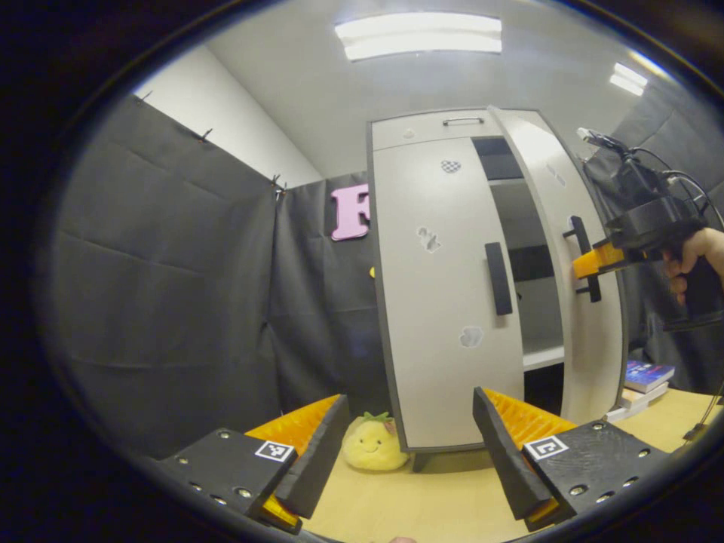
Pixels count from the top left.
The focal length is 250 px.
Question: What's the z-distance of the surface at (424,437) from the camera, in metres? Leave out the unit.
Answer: 0.417

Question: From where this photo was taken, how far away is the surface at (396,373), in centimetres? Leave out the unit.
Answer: 46.4

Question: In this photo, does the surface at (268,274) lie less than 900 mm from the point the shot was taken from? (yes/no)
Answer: no

